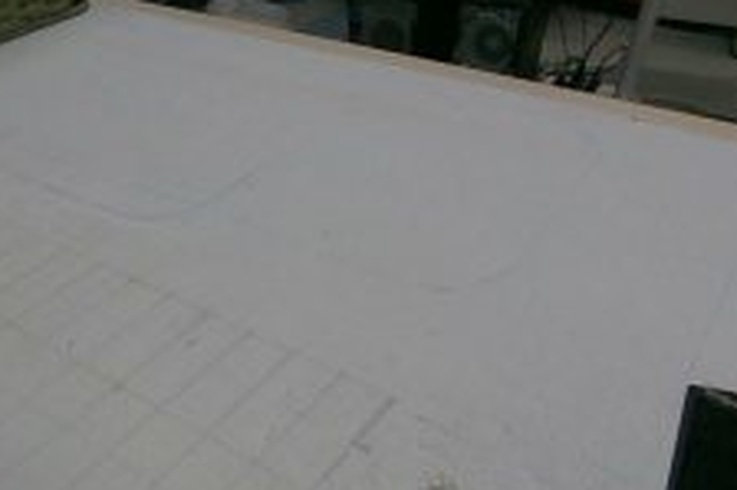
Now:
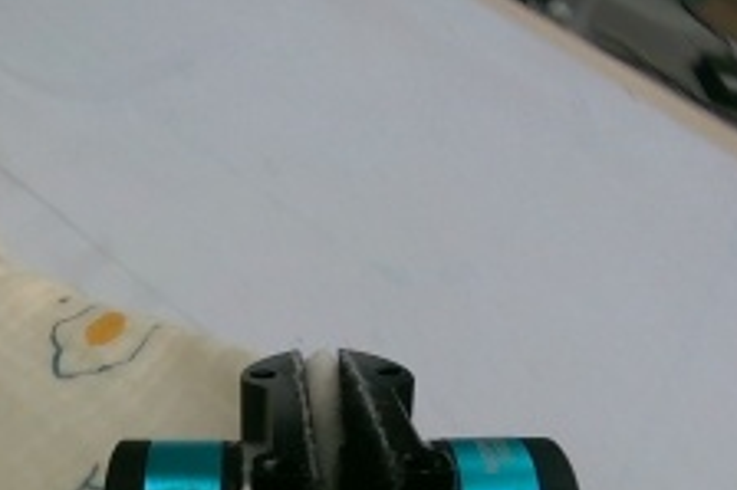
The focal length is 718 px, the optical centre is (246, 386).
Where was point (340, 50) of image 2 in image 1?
[369, 143]
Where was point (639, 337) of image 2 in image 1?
[671, 294]
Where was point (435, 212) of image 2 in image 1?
[467, 237]
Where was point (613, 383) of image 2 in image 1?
[651, 332]
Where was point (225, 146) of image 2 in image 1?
[286, 225]
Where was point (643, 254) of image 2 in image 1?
[665, 233]
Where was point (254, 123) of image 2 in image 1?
[307, 206]
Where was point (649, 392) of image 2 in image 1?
[688, 334]
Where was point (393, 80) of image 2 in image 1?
[416, 154]
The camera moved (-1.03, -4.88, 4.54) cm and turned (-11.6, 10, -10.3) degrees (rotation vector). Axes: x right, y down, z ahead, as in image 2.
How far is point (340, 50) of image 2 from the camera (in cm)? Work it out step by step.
In image 1: (369, 143)
Lens distortion: small
Corrected for the turn = (369, 143) rotated by (11.6, -10, 10.3) degrees = (306, -8)
Shift in y = -8 − 50 = -58 px
Pixels from centre = -8 − 386 = -394 px
Depth = (focal length × move down − pixels from centre × move ahead) ÷ shift = (718 × (-4.88) − (-394) × 4.54) ÷ (-58) = (-3503.84 − (-1788.76)) ÷ (-58) = -1715.08 ÷ (-58) = 29.6 cm
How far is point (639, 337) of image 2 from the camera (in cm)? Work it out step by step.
In image 1: (671, 294)
Lens distortion: small
Corrected for the turn = (671, 294) rotated by (11.6, -10, 10.3) degrees = (549, 220)
Shift in y = 220 − 337 = -117 px
Pixels from centre = 220 − 386 = -166 px
Depth = (focal length × move down − pixels from centre × move ahead) ÷ shift = (718 × (-4.88) − (-166) × 4.54) ÷ (-117) = (-3503.84 − (-753.64)) ÷ (-117) = -2750.2 ÷ (-117) = 23.5 cm
